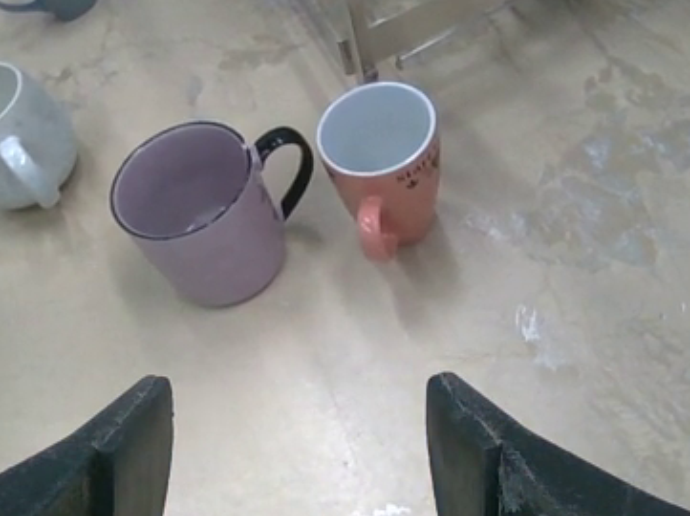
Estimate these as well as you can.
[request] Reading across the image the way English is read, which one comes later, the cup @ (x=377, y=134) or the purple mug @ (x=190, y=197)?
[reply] the cup
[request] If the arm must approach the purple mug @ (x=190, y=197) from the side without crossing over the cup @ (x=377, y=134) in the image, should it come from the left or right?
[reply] left
